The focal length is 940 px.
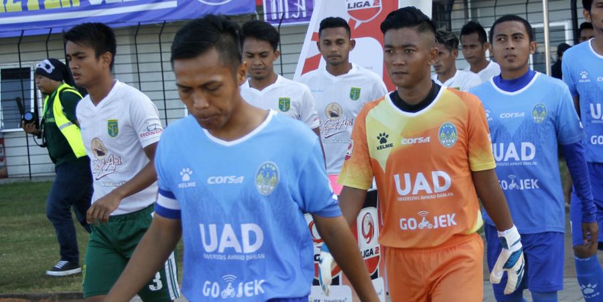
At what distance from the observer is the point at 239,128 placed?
11.7 ft

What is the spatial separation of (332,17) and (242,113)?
490 cm

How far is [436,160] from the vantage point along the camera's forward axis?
473 cm

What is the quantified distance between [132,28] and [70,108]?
11901 millimetres

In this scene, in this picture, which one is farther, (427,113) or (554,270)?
(554,270)

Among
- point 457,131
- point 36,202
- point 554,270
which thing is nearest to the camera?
point 457,131

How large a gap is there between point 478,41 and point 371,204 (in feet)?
9.57

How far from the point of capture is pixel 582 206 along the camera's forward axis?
6105mm

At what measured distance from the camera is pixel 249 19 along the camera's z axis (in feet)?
59.7

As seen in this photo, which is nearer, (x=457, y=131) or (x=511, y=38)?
(x=457, y=131)

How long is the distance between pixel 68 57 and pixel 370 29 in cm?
342

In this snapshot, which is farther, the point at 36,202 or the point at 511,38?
the point at 36,202

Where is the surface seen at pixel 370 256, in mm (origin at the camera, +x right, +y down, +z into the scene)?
(533, 814, 7277)

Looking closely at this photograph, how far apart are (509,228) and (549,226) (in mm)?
1099

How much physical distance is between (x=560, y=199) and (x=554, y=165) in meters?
0.22

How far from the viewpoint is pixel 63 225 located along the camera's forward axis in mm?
9711

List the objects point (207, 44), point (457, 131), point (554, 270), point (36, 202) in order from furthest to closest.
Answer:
point (36, 202) > point (554, 270) > point (457, 131) > point (207, 44)

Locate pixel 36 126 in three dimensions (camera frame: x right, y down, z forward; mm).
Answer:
(-2972, -274, 10516)

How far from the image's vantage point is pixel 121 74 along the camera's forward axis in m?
19.2

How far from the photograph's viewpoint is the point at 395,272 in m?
4.91

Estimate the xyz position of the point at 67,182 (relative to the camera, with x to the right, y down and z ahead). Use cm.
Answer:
(-235, 32, 942)

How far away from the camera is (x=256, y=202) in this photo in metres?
3.51

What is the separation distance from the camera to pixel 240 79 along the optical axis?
144 inches
